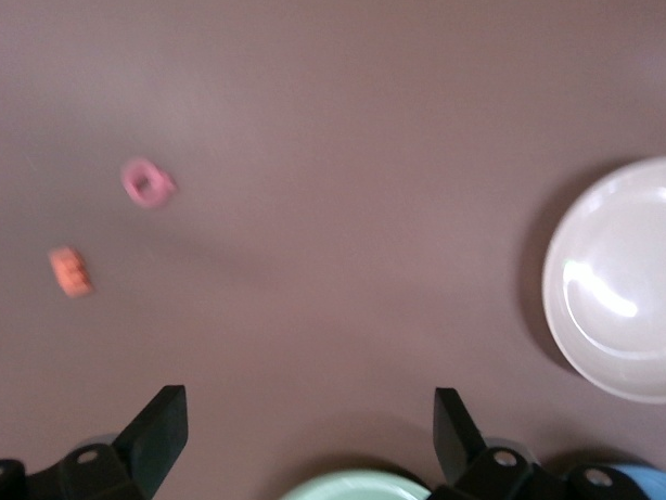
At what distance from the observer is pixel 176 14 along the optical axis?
0.35 m

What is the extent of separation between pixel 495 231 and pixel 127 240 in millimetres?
317

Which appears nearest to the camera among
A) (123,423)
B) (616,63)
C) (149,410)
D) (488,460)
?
(488,460)

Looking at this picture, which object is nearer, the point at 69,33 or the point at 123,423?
the point at 69,33

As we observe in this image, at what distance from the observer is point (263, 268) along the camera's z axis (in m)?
0.36

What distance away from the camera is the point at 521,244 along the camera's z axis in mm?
359

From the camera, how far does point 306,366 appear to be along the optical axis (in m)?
0.37

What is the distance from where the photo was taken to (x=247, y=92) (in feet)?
1.15

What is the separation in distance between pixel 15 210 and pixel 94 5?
0.19 meters

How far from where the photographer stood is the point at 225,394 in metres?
0.38

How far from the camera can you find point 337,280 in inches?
14.34

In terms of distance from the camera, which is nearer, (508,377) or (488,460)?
(488,460)

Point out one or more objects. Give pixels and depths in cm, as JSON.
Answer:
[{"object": "orange letter", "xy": [69, 271], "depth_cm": 36.0}]

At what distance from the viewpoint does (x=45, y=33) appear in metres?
0.35

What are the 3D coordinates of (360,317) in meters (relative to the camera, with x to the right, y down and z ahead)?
(0.024, 0.059, 0.367)

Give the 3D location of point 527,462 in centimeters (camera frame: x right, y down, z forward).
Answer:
(4.8, 5.3, 10.3)

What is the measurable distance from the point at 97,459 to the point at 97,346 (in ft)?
1.02

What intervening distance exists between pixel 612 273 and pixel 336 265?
0.761 feet
